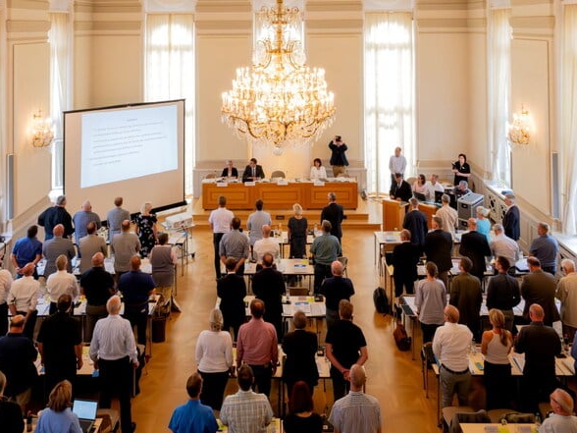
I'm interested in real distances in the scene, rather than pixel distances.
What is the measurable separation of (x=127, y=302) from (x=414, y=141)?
39.9 feet

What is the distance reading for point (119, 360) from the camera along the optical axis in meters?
7.99

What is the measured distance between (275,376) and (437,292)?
7.71 feet

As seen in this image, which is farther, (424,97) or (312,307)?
(424,97)

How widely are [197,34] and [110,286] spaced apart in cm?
1135

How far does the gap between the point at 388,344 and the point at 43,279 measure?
4.94 metres

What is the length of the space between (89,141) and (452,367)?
862 cm

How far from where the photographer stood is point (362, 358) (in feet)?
25.2

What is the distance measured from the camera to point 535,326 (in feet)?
25.2

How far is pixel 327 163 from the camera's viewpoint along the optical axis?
20049 mm

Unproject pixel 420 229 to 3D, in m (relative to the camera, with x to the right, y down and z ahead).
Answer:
(2.06, 0.20, 12.40)

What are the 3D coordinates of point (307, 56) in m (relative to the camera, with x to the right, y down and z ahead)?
(0.47, -3.97, 19.70)

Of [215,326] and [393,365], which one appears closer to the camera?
[215,326]

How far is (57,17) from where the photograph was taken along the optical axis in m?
18.1

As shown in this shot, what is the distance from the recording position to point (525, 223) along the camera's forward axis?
47.1ft

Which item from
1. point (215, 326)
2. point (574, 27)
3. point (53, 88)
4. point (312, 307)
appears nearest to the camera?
point (215, 326)

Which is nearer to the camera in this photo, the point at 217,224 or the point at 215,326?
the point at 215,326

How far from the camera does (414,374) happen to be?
9.70 meters

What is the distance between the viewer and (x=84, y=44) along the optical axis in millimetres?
19503

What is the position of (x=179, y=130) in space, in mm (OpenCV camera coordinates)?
(-2187, -1726, 15877)

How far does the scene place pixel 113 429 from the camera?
756 cm

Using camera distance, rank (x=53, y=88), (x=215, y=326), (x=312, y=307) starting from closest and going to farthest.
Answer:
(x=215, y=326)
(x=312, y=307)
(x=53, y=88)

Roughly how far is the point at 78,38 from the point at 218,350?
44.7ft
